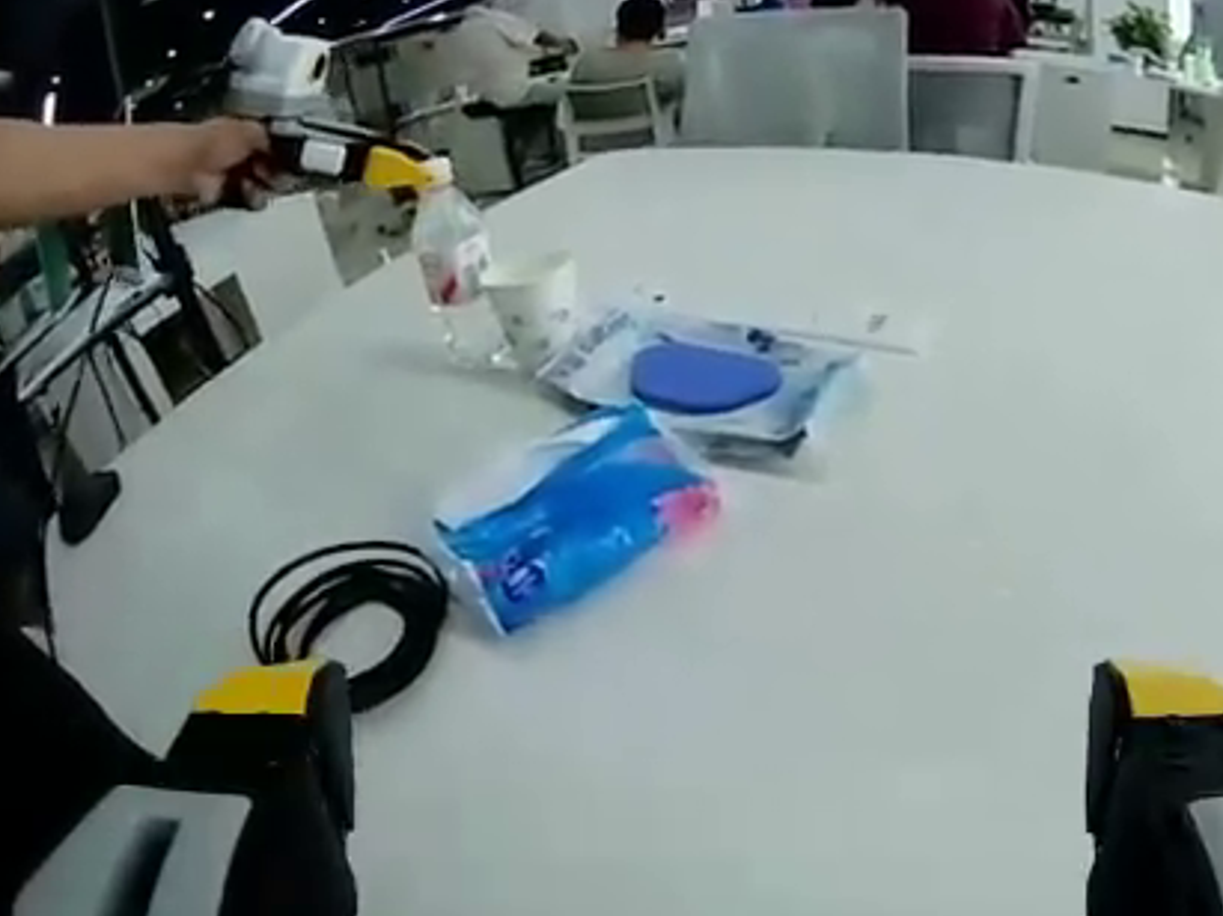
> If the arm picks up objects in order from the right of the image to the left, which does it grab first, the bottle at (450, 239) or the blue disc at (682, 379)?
the blue disc
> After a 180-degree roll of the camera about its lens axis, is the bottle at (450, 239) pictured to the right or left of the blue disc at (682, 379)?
right
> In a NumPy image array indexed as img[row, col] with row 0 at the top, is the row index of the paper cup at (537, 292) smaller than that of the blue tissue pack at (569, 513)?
yes
